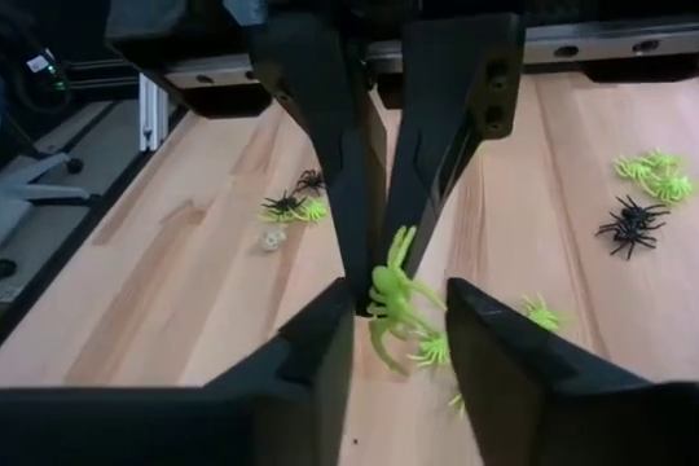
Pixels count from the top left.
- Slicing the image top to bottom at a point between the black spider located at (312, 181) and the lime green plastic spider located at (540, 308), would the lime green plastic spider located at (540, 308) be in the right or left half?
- right
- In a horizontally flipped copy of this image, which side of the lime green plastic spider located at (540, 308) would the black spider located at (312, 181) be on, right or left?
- right
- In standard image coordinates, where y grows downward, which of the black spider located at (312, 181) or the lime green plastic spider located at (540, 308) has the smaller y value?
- the black spider
